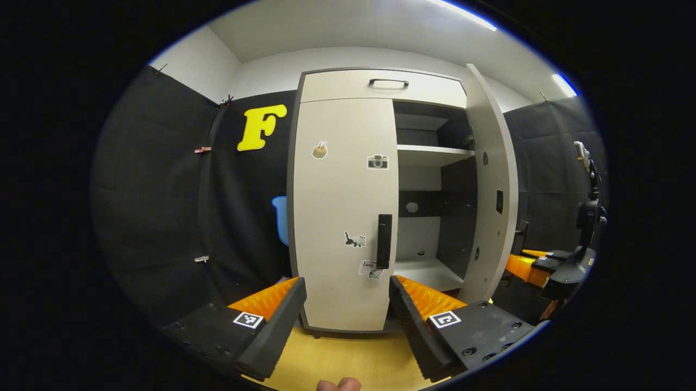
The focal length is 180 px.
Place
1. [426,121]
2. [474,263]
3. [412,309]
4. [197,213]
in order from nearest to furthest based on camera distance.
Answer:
[412,309] → [474,263] → [426,121] → [197,213]

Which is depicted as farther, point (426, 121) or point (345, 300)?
point (426, 121)

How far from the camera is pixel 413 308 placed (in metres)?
0.084

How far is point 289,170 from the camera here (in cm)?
42.3

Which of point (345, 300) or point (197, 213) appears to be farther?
point (197, 213)

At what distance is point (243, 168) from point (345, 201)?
0.759 m

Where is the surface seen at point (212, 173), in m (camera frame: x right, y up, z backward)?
(-0.799, 0.167, -0.795)

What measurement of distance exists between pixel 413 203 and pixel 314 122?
56.2cm

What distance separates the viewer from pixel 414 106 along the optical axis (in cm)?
43.1

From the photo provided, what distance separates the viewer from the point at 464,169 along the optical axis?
0.498 meters

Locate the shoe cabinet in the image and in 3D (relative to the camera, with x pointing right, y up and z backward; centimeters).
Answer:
(380,87), at (9.8, 36.8, -40.4)

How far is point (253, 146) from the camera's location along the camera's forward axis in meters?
0.847

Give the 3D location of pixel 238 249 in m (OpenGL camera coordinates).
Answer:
(-0.647, -0.349, -0.854)

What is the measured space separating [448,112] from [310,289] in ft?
2.498

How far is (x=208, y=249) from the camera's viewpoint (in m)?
0.756

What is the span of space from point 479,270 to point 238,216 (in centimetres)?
109.6

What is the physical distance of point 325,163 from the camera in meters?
0.416

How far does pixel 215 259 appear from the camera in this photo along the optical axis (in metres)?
0.790
